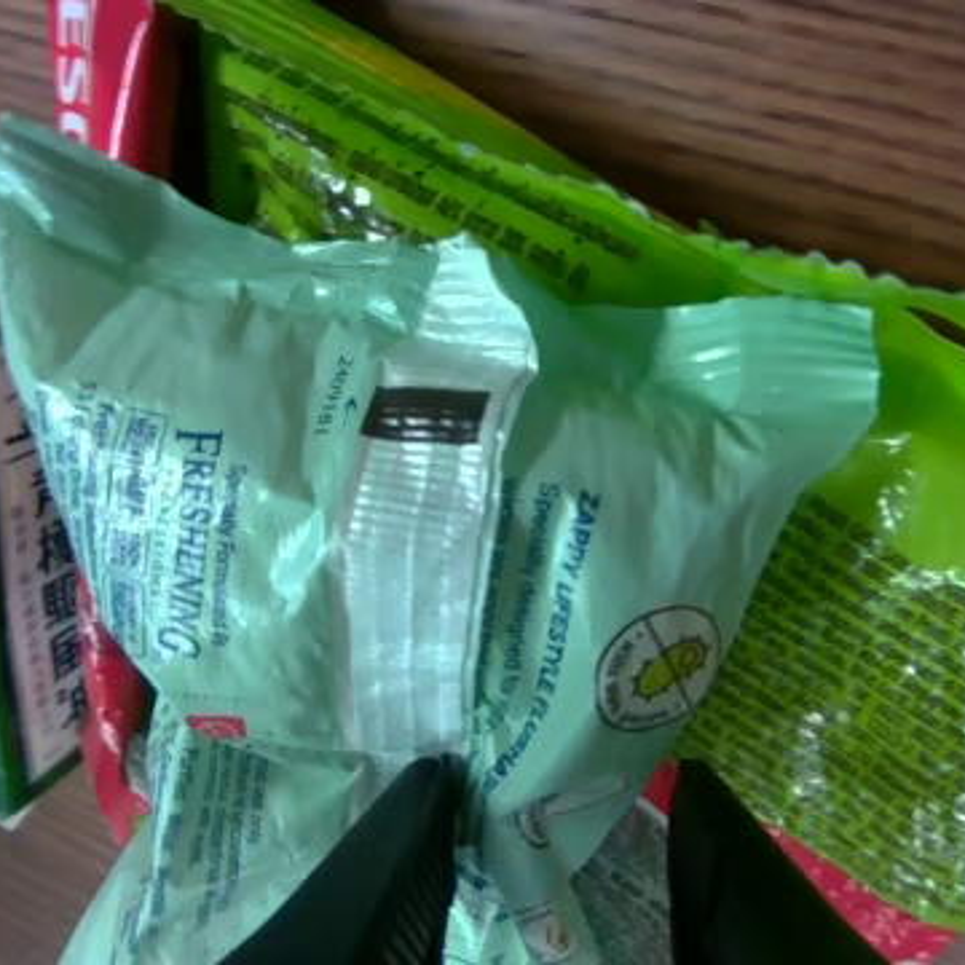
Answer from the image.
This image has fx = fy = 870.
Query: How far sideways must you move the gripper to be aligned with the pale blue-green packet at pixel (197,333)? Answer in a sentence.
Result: The side-to-side move that centers the gripper on the pale blue-green packet at pixel (197,333) is 3.6 centimetres to the left.
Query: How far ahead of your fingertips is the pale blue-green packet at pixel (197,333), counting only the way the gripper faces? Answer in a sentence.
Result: The gripper's remaining advance to be level with the pale blue-green packet at pixel (197,333) is 1.2 centimetres.
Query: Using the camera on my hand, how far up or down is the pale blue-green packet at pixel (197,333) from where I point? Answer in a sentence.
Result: Measured in the wrist cam image, the pale blue-green packet at pixel (197,333)'s vertical distance from the end effector's aim line is 4.9 centimetres up.
